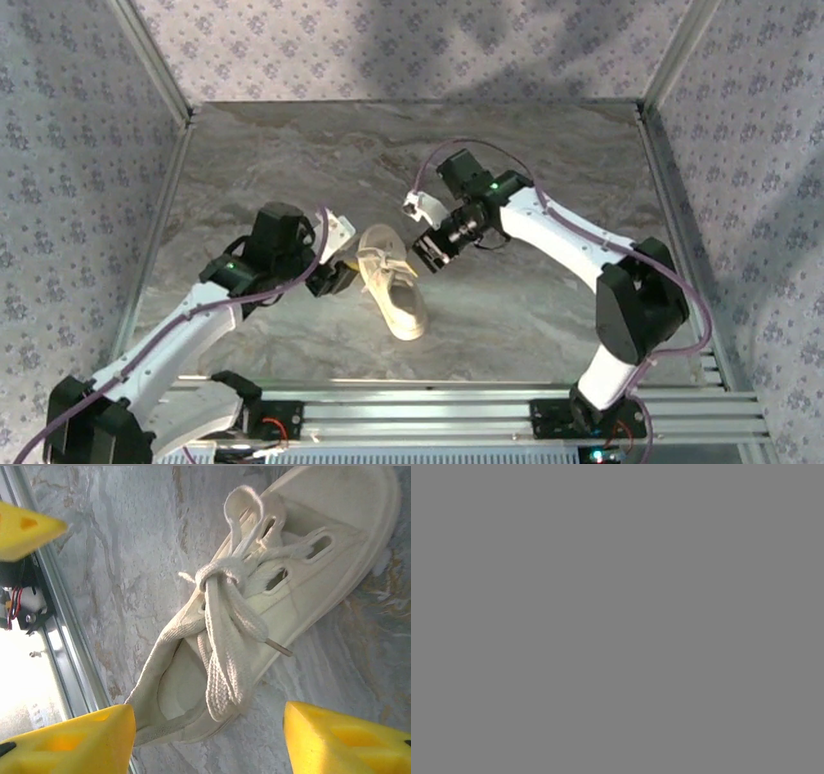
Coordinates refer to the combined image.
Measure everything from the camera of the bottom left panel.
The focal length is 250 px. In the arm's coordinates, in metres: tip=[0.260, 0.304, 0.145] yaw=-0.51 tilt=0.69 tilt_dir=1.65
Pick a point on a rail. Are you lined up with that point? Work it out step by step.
Rail: pixel (58, 646)
Going straight down, the gripper lands at: (222, 707)
Error right in the picture ≈ -0.283 m
Error up in the picture ≈ 0.033 m
Picture right, in the arm's axes = (cos(yaw), sin(yaw)) = (cos(-0.51), sin(-0.51)) = (0.873, -0.488)
Picture up, in the arm's axes = (-sin(yaw), cos(yaw)) = (0.488, 0.873)
Move = error right × picture right + error up × picture up = -0.283 × (0.873, -0.488) + 0.033 × (0.488, 0.873) = (-0.231, 0.167) m
New position = tip + move = (0.260, 0.304) + (-0.231, 0.167) = (0.029, 0.471) m
Distance to move = √((-0.231)² + 0.167²) = 0.285 m
Lined up (within 0.02 m)? 0.285 ≥ 0.02, so no
